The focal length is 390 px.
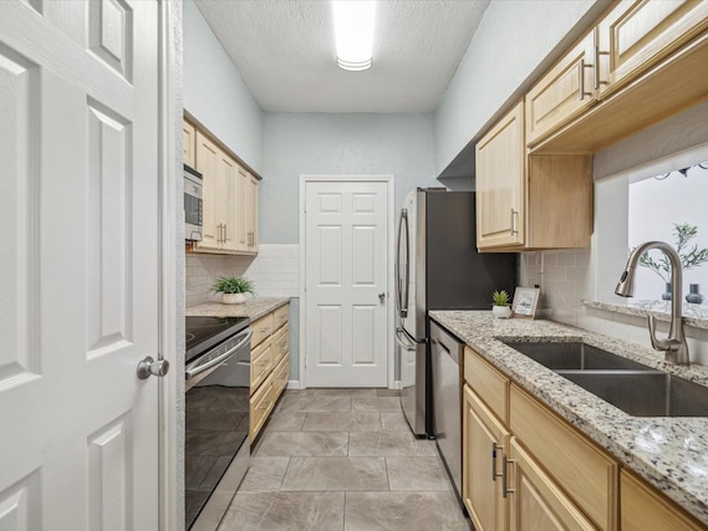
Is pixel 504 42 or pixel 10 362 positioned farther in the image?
pixel 504 42

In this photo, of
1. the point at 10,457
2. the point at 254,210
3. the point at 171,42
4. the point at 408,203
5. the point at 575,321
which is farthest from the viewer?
the point at 254,210

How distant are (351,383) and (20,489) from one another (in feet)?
10.9

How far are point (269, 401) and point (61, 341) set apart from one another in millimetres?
2368

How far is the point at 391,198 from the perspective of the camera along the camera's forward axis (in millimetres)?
3857

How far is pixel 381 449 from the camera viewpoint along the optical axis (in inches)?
101

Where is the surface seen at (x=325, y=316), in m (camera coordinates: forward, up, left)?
(3.90, -0.51, 0.28)

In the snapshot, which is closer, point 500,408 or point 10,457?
point 10,457

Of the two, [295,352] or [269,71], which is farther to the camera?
[295,352]

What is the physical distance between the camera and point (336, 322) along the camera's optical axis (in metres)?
3.91

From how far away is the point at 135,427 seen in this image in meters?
1.07

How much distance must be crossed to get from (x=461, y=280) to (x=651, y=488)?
1973 mm

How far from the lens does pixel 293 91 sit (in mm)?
3403

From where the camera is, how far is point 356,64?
2779 millimetres

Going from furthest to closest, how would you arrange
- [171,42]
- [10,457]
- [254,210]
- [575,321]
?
1. [254,210]
2. [575,321]
3. [171,42]
4. [10,457]

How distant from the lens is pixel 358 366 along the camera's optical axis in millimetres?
3898

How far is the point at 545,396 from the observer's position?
1023 millimetres

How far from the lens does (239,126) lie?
3098 millimetres

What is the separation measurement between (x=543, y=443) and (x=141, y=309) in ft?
3.88

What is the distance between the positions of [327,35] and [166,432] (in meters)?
2.50

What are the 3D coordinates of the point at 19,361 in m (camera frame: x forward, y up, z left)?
(0.71, -0.17, 0.61)

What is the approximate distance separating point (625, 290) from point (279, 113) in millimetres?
3457

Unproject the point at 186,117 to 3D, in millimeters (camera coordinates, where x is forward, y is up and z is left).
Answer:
(2227, 838, 951)
